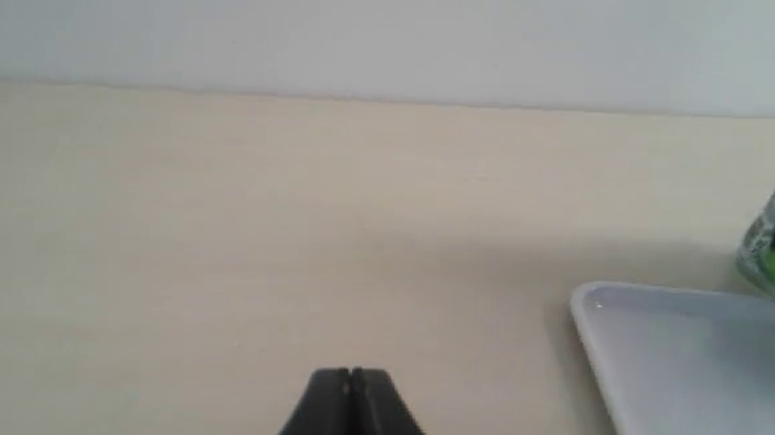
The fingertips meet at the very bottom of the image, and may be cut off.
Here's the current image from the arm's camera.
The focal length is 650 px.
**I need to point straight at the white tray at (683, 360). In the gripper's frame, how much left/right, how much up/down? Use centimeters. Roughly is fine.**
right 20cm, down 13cm

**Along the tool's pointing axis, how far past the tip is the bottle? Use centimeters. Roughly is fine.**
32cm

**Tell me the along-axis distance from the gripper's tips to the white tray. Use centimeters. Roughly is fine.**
24cm

